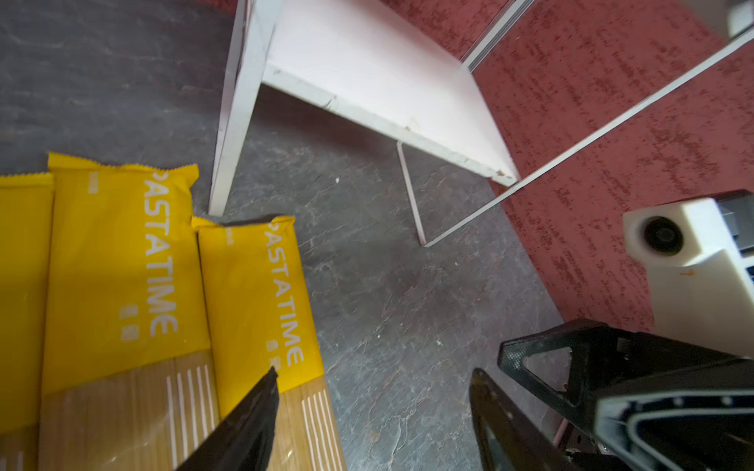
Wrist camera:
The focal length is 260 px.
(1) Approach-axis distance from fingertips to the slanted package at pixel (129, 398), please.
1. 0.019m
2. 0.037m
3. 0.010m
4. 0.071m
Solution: 2.
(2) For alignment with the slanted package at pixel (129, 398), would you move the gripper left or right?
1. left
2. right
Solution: 1.
